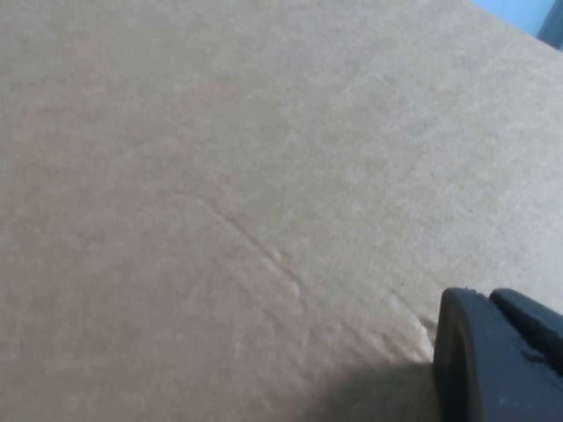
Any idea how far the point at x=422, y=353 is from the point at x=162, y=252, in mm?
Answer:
67 millimetres
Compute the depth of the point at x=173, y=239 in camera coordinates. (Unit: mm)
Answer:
135 millimetres
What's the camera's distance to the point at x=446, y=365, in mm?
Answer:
110 millimetres
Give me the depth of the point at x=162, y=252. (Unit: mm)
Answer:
132 millimetres
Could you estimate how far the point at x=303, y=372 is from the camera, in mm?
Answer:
118 millimetres
